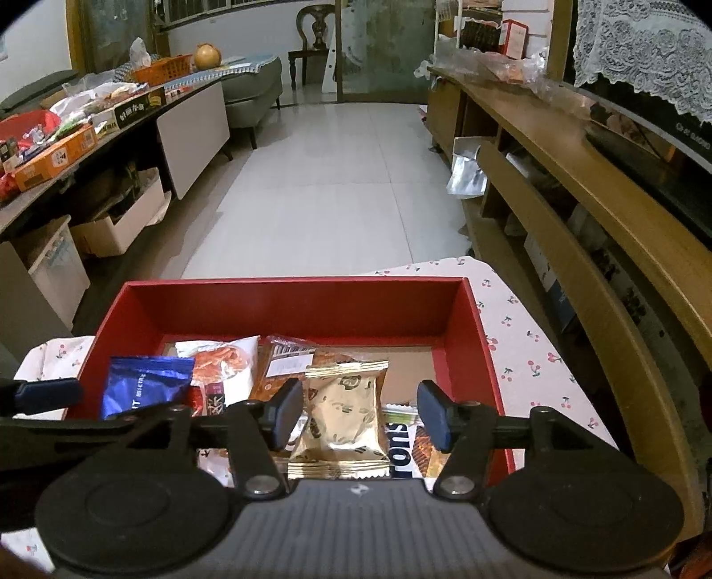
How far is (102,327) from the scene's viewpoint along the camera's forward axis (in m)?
0.203

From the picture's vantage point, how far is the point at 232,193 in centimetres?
105.9

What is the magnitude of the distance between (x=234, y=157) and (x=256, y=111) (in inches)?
9.19

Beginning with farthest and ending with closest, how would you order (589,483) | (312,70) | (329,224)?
(312,70) → (329,224) → (589,483)

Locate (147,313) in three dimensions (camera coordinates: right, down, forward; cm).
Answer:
(-18.6, 0.5, 25.4)

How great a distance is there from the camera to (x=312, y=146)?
4.434 ft

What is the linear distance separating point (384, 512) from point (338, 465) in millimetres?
107

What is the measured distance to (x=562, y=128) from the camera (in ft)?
1.466

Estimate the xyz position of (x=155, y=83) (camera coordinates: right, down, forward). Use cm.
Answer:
(-92.1, -102.6, 104.1)

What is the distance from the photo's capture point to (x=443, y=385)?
9.58 inches

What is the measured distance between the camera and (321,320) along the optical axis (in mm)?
258

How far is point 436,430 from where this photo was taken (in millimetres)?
100

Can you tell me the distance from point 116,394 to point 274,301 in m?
0.137

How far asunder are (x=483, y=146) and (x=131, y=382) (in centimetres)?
68.7

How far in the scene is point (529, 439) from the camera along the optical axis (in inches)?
2.94

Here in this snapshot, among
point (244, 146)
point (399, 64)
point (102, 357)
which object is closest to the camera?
point (102, 357)

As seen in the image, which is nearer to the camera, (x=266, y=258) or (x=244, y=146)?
(x=266, y=258)

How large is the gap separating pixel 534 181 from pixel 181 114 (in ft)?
3.111

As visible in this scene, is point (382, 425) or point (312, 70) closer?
point (382, 425)

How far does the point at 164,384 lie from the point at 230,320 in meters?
0.089

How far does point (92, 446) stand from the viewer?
0.074 metres

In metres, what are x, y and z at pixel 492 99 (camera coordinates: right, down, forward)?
(0.288, -0.439, 0.555)

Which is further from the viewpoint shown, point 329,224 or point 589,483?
point 329,224
